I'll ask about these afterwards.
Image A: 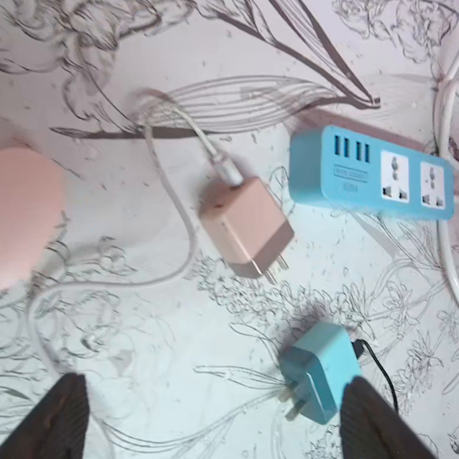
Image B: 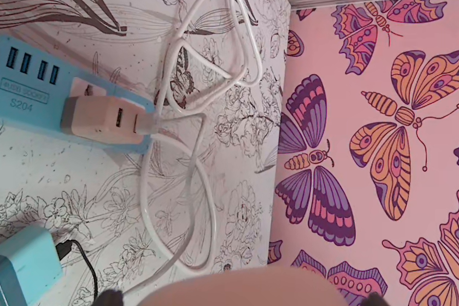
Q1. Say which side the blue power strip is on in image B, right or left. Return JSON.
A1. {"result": "left"}

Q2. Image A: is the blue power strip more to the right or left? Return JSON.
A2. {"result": "right"}

